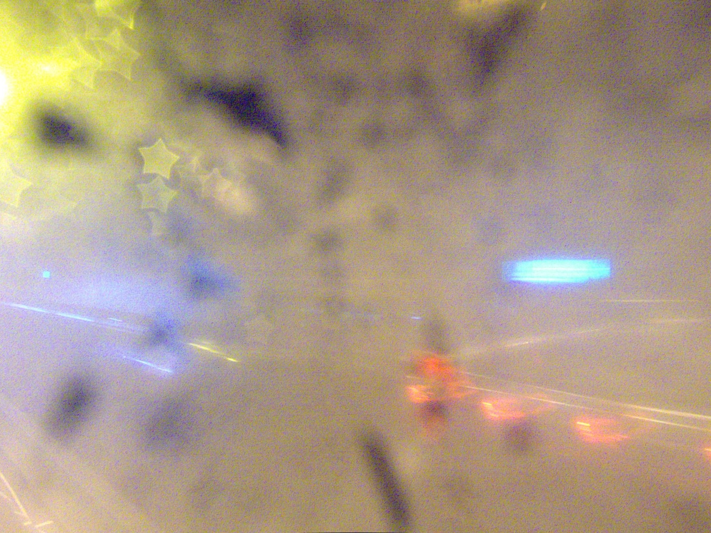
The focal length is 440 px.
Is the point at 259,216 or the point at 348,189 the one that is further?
the point at 259,216

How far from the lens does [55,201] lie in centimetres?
1941

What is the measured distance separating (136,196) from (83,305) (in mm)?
6546

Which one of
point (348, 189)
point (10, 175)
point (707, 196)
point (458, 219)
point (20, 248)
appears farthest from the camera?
point (20, 248)

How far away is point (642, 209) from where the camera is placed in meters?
5.30

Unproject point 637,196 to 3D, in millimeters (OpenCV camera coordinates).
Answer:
(3408, -820, 5314)

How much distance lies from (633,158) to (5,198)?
23.7 m

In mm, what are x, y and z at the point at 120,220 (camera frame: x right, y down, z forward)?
(-8345, -1612, 15822)

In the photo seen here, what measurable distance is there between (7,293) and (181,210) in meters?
22.7

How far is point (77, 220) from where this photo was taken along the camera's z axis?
61.8 feet

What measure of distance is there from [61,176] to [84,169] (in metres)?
1.48

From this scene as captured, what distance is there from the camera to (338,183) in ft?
28.5

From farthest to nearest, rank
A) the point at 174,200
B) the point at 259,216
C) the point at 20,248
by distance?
the point at 20,248
the point at 174,200
the point at 259,216

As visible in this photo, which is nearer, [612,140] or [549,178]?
[612,140]

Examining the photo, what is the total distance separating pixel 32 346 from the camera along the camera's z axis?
899 centimetres

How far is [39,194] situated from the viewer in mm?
18305

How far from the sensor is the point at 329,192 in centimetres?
887

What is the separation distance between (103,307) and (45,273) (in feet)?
28.5

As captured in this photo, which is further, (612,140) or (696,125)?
(612,140)

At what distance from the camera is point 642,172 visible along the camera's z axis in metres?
5.28

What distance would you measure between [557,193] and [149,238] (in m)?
12.6

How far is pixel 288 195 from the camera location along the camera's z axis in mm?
9686

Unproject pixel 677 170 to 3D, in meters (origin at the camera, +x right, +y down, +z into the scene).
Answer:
(3.70, -1.07, 5.05)
